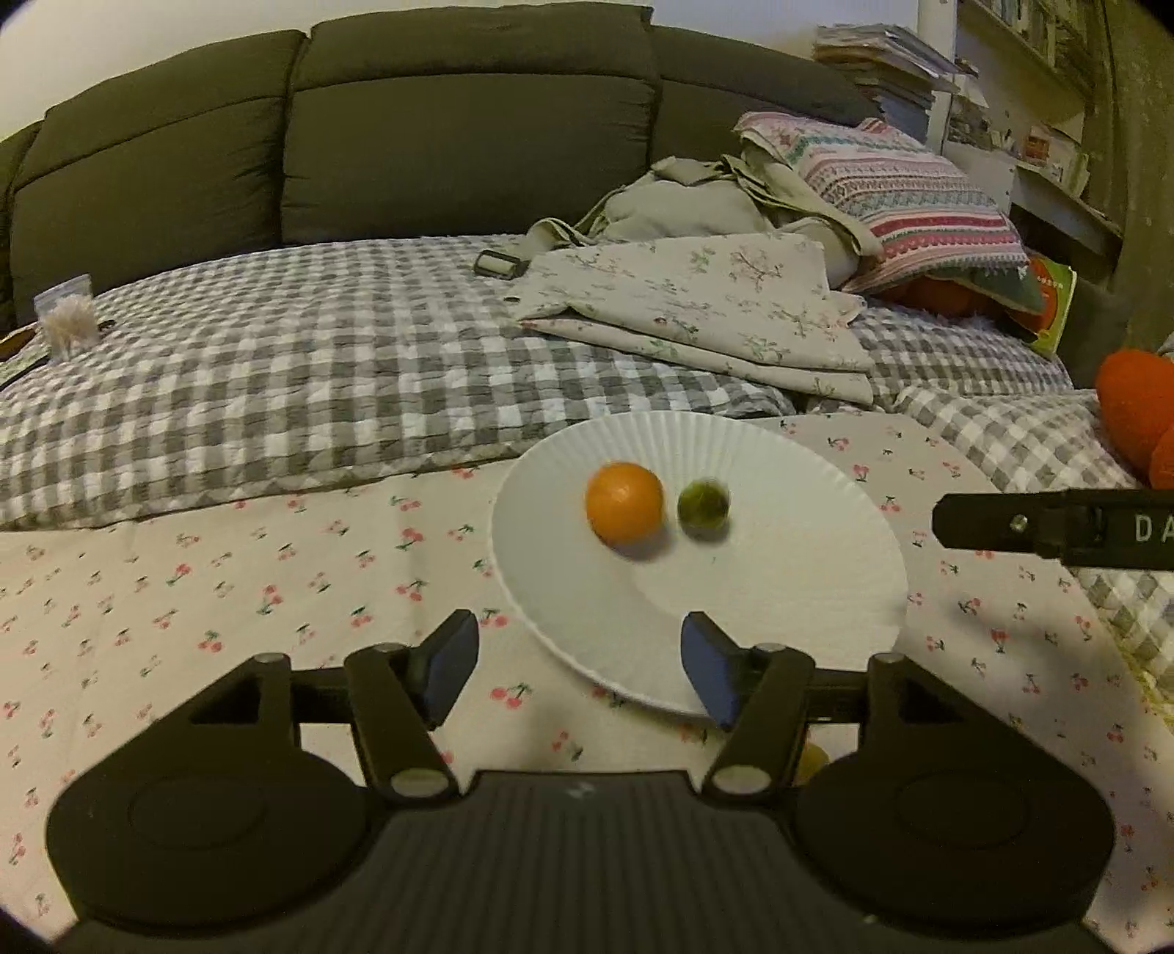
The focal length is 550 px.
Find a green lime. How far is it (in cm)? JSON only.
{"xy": [703, 505], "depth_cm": 29.8}
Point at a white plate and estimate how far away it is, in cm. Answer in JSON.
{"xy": [805, 571], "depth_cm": 28.0}
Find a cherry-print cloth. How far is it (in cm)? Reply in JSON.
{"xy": [119, 621], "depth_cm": 22.9}
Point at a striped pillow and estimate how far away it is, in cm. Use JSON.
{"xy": [931, 220], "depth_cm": 49.2}
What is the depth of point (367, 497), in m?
0.32
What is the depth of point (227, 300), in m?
0.47
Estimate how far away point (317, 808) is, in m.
0.05
